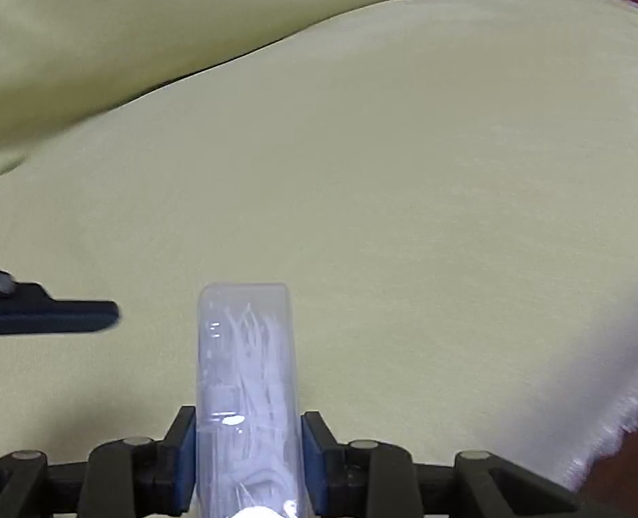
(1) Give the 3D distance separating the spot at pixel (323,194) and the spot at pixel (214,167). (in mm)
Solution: 121 millimeters.
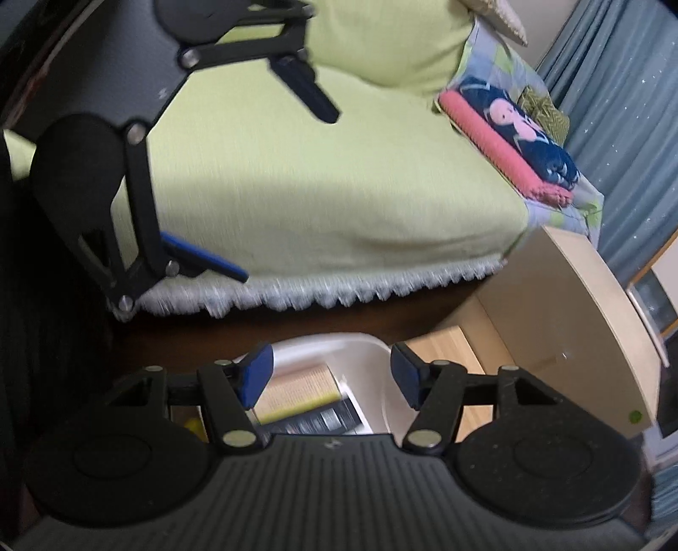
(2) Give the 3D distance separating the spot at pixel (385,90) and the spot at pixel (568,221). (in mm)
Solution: 877 millimeters.
